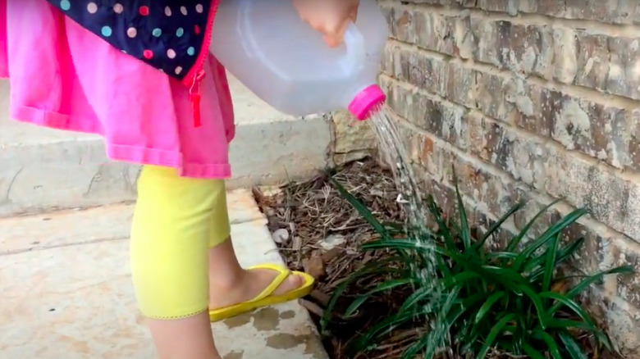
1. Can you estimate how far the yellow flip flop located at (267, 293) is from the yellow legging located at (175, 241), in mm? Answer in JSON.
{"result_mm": 260}
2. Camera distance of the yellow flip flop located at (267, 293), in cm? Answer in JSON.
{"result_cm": 129.0}
